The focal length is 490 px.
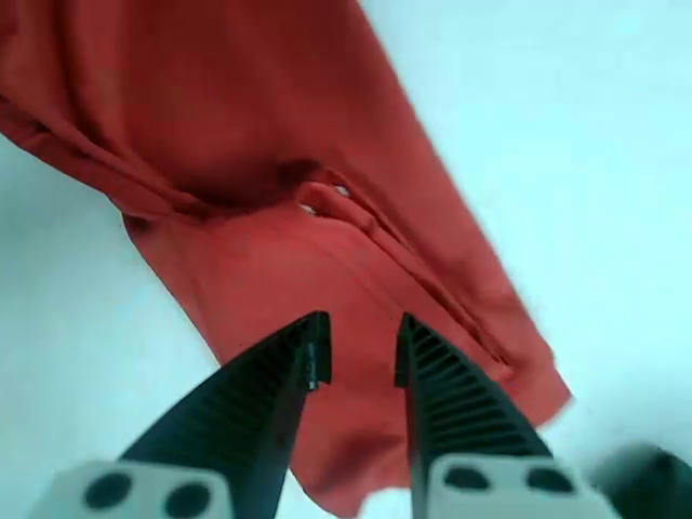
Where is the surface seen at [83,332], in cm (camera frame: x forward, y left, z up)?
(19.1, 10.7, -2.8)

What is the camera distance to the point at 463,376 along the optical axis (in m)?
0.105

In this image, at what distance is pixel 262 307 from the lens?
19.6 cm

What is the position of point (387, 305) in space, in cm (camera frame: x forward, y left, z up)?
(20.1, -1.3, -1.9)

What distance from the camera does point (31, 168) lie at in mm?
176

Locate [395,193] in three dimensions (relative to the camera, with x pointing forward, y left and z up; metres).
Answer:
(0.190, -0.015, 0.026)

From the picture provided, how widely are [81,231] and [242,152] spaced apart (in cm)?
6.7

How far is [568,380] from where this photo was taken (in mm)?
220

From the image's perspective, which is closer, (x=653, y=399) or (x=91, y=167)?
(x=91, y=167)

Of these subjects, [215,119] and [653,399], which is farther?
[653,399]

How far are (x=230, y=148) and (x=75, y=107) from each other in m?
0.053

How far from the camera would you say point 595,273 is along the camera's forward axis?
20.9 centimetres

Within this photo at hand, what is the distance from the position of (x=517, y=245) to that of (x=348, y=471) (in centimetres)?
12.0

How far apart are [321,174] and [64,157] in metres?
0.091

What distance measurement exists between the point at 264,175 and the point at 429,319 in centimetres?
8.8

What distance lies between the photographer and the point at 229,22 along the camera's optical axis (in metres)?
0.167

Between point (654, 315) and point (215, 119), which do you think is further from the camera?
point (654, 315)

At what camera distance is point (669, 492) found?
21.5cm

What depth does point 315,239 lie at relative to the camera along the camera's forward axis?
7.52 inches

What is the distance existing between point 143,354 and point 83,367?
23 mm

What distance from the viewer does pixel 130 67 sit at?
0.169 meters
